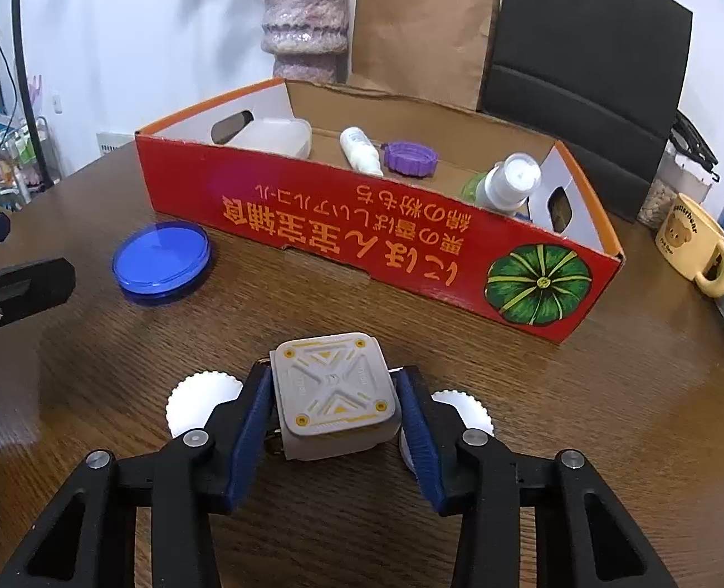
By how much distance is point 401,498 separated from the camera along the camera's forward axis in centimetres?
12.1

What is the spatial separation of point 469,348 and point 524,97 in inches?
13.21

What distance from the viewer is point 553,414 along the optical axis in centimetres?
15.4

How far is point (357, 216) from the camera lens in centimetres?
17.9

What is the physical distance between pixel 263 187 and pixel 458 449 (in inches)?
6.67

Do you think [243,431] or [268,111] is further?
[268,111]

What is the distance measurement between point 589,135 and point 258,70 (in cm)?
57.9

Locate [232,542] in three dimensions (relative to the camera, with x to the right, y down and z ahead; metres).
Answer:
(-0.047, 0.096, 0.098)

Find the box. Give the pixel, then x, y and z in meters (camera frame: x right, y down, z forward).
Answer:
(341,229), at (-0.012, -0.036, 0.189)

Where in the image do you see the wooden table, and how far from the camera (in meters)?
(341, 530), 0.109 meters

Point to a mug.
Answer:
(697,246)

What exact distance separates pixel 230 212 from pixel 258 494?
0.563 feet

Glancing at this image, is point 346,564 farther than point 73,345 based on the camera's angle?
No

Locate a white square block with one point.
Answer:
(335,391)

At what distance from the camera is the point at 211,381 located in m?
0.130

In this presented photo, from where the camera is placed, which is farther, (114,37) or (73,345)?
(114,37)

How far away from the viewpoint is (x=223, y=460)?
0.220 feet

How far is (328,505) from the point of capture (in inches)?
4.58

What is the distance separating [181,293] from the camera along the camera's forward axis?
0.183m

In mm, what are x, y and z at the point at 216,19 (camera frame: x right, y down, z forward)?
(-284, -559, 479)

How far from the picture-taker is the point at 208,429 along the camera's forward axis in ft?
0.252
